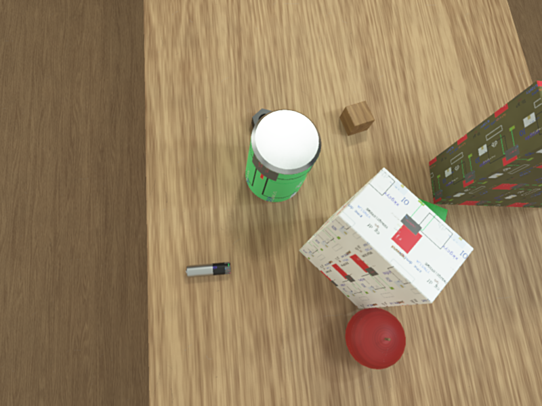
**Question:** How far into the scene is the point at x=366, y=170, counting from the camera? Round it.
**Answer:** 53 centimetres.

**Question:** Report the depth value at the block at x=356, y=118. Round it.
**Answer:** 52 centimetres.

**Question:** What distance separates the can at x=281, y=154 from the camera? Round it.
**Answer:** 41 centimetres.

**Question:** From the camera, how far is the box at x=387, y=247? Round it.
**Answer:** 32 centimetres.

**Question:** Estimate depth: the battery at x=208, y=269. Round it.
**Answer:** 46 centimetres.

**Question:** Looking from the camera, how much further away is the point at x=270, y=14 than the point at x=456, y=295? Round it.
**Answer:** 8 centimetres.

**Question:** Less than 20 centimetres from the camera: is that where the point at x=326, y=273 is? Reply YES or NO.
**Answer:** NO.

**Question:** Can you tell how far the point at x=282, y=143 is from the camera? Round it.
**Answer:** 41 centimetres.

